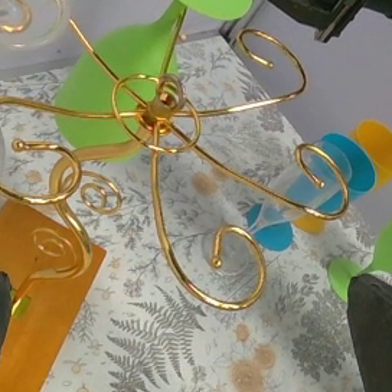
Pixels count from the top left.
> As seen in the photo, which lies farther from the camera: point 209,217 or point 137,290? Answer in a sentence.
Comparing point 209,217 with point 137,290, the object at greater depth is point 209,217.
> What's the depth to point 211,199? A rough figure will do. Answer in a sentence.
The depth of point 211,199 is 761 mm.
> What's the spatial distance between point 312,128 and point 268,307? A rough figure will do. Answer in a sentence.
The 3D distance between point 312,128 and point 268,307 comes to 386 mm.
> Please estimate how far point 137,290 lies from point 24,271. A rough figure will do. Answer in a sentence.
Measured point to point, point 137,290 and point 24,271 are 132 mm apart.
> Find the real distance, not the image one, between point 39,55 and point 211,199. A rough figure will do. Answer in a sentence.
In the real scene, point 39,55 and point 211,199 are separated by 295 mm, point to point.
